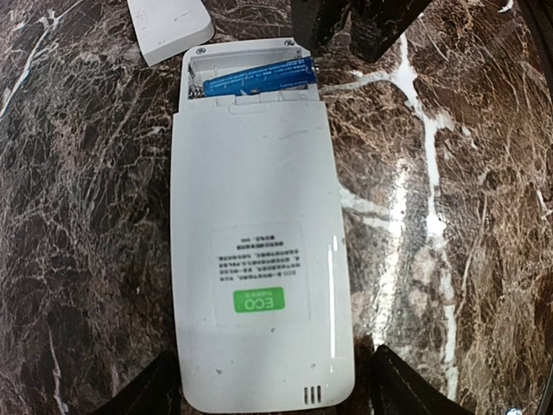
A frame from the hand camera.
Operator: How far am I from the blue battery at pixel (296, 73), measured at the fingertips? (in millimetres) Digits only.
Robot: 102
